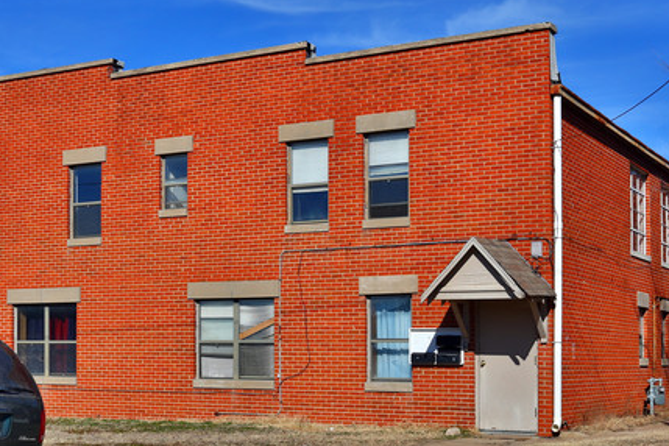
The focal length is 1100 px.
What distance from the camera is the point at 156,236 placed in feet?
67.1

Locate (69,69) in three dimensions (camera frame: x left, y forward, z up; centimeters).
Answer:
(510, 2139, 296)

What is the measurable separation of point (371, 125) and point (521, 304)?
154 inches

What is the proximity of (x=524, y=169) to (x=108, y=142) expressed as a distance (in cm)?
823

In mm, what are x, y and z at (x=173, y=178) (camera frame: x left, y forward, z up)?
(2977, 20540, 824)

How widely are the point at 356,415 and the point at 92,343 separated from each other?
5754 millimetres

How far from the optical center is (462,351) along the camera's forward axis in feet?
56.9

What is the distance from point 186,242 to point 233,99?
2.73 meters

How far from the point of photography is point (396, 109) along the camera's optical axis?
721 inches

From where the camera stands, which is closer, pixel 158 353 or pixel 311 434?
pixel 311 434

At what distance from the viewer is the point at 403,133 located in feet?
60.3

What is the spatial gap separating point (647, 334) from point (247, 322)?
857 cm

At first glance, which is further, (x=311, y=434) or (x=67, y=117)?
(x=67, y=117)

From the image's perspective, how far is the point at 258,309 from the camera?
19.5 metres

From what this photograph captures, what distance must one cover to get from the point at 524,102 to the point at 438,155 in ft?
5.46

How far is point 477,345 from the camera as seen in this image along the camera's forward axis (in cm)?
1742

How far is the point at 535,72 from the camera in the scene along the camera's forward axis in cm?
1712

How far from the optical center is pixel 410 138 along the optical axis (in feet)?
59.7

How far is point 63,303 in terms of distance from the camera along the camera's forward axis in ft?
70.5

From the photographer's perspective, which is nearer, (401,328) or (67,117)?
(401,328)

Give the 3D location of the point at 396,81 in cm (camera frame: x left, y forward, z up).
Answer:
(-104, 1835, 235)
